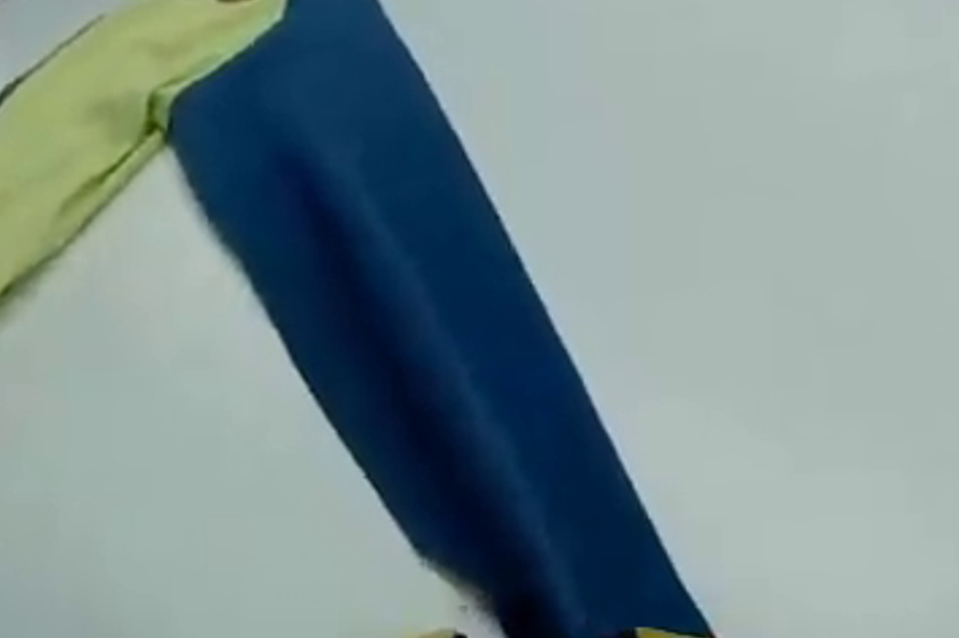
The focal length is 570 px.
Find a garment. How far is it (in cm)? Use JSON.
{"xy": [333, 179], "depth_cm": 18.1}
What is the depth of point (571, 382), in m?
0.155
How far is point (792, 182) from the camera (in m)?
0.200
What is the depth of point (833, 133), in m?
0.219
